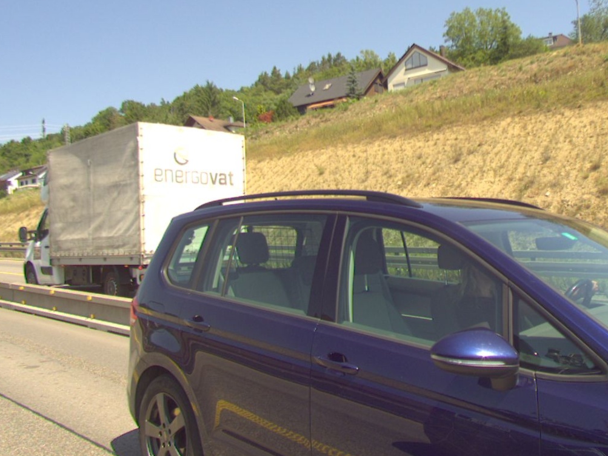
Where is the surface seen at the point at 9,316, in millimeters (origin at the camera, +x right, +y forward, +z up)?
(-5279, 11811, -1559)

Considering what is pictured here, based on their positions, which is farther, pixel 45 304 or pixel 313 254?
pixel 45 304

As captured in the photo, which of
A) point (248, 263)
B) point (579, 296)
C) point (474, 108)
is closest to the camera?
point (579, 296)

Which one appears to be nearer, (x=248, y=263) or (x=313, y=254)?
(x=313, y=254)

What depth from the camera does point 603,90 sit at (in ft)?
77.3

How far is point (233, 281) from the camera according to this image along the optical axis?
4552 mm

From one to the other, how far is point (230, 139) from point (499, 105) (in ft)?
63.9

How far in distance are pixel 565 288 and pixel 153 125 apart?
28.6 ft

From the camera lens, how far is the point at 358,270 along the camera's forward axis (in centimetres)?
398

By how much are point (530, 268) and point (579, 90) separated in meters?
24.7

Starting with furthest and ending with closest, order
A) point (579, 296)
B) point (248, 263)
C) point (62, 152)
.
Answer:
point (62, 152) > point (248, 263) > point (579, 296)

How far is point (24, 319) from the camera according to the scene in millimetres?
11173

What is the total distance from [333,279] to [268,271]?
924mm

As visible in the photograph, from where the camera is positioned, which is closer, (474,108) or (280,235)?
(280,235)

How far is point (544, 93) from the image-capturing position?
25.7 m

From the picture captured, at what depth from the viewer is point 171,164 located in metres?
10.7

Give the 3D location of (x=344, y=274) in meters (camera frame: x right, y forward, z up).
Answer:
(0.29, 4.14, -0.31)

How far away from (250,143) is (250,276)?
7462 mm

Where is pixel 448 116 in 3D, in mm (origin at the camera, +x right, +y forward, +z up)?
(7237, 29376, 5380)

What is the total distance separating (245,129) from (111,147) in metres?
2.53

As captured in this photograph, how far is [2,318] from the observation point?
11438 mm

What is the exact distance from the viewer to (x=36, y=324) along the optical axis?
10543mm

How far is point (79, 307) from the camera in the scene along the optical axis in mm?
10223
